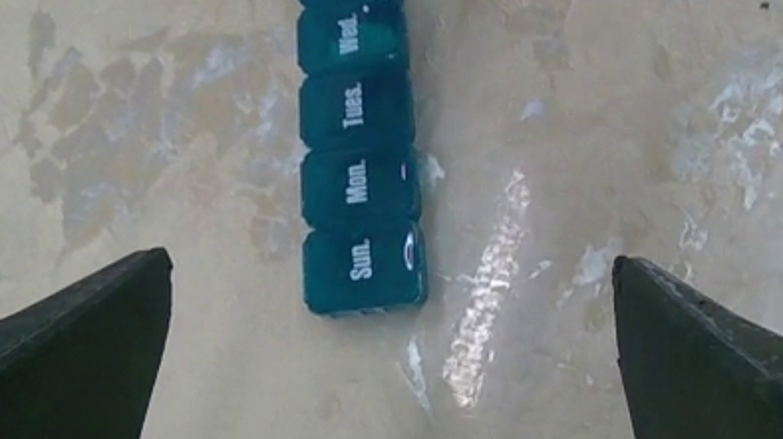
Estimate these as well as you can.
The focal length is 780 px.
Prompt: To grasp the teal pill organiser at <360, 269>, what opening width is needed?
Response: approx. 2.7 centimetres

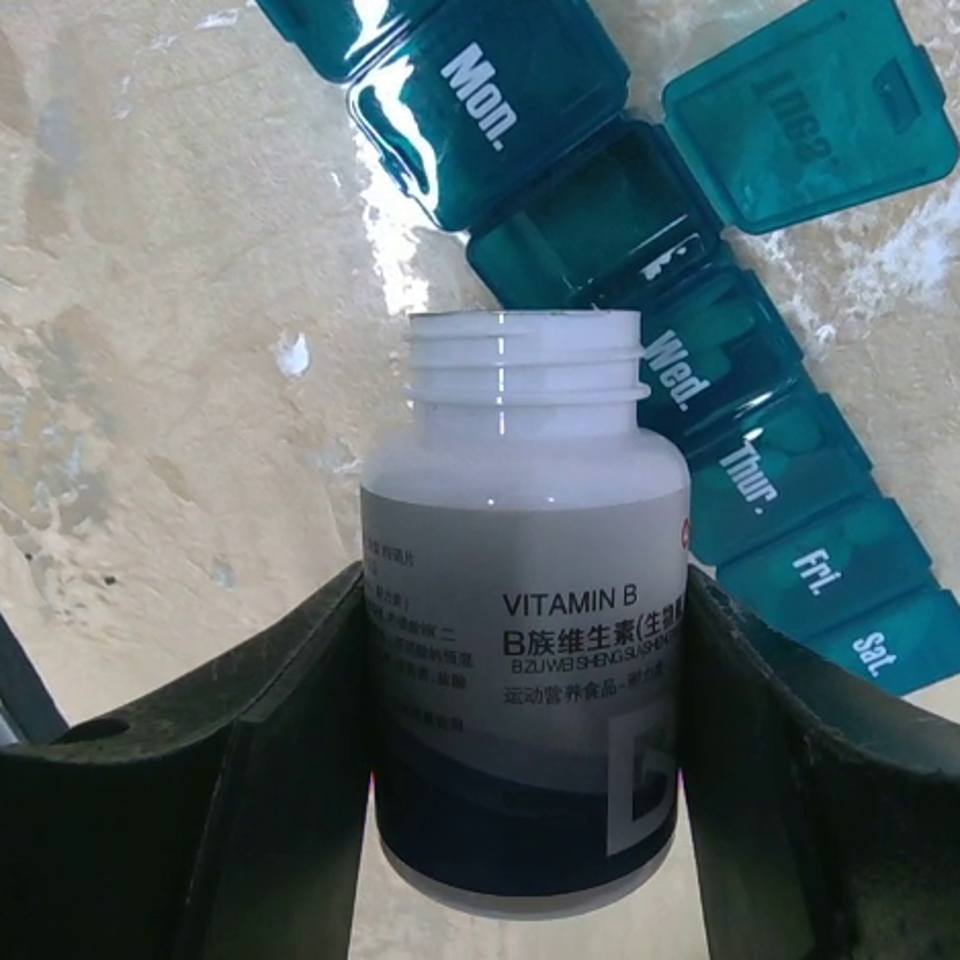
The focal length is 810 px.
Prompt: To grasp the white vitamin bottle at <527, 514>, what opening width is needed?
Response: approx. 4.5 centimetres

